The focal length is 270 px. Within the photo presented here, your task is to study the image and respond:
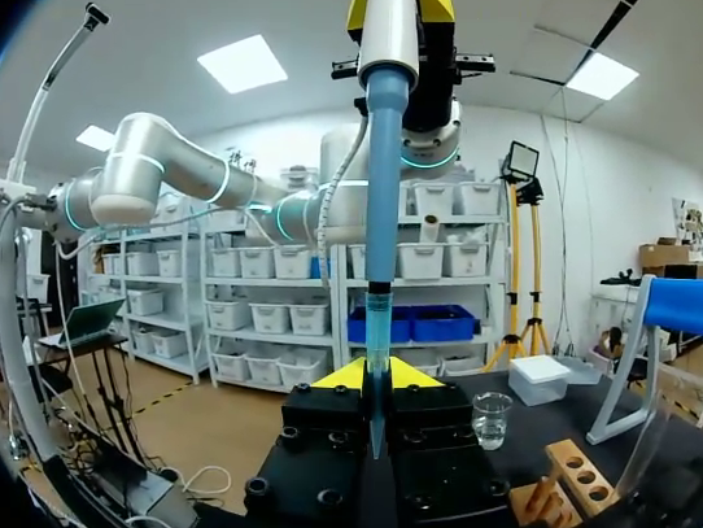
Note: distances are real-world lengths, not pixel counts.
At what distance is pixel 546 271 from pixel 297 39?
112.23 inches

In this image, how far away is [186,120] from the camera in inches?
91.90

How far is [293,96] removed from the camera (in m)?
2.206

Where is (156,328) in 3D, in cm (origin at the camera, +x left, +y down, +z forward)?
(224.8, 73.2, 247.9)

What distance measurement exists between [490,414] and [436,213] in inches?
63.87

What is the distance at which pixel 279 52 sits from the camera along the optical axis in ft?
5.193

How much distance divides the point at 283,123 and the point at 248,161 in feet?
1.736

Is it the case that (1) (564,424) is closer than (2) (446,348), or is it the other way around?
(1) (564,424)

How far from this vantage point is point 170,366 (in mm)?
2148

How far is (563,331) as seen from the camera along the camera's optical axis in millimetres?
1982

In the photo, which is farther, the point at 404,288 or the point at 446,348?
the point at 404,288

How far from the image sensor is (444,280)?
172.0 centimetres

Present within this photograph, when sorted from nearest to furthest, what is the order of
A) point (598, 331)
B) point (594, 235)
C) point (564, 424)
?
point (564, 424) < point (598, 331) < point (594, 235)

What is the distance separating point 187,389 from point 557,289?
3477mm

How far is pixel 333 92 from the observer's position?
7.130 feet

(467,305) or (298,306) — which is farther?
(467,305)

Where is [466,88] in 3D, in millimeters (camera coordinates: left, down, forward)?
(-999, -1596, 1950)

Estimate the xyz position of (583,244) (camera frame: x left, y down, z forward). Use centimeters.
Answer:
(-226.2, -18.8, 197.8)

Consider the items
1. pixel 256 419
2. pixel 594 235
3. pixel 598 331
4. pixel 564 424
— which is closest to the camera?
pixel 564 424

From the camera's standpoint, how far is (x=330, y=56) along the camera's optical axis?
167.1 centimetres

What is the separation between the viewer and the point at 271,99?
2215mm

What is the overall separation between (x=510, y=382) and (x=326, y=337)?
152.7 centimetres

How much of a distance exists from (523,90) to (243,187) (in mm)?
2578
